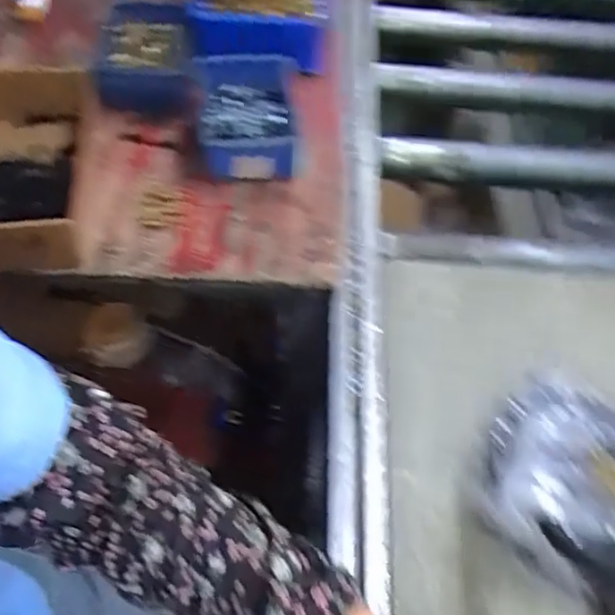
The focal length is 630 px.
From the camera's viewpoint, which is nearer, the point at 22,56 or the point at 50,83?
the point at 50,83

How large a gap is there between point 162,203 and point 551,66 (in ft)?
2.28

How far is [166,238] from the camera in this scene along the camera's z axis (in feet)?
1.85

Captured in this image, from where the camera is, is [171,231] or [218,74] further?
[218,74]

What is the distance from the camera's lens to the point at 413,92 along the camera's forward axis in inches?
33.07

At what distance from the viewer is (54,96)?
0.64 meters

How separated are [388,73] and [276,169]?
1.047 ft

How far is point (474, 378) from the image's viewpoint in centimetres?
51.4

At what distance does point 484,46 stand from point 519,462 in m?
0.76

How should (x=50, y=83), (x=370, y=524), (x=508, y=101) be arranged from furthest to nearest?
(x=508, y=101) > (x=50, y=83) > (x=370, y=524)

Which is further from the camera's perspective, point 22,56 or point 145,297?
point 145,297

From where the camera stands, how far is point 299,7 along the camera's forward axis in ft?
2.37

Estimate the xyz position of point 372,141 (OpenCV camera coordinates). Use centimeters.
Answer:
(7.8, -19.9, 75.6)

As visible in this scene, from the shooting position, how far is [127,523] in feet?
1.18

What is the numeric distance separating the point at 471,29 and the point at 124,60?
545mm

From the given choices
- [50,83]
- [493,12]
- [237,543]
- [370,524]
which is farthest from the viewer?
[493,12]

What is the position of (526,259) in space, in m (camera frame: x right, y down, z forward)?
(0.218, -0.048, 0.627)

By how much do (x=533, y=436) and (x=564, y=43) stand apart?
739 mm

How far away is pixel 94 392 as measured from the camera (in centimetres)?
37.1

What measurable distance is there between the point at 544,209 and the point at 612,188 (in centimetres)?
36.9

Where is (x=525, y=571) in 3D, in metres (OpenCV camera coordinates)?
(0.146, 0.177, 0.422)

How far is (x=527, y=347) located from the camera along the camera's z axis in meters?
0.54

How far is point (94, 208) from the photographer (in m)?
0.56
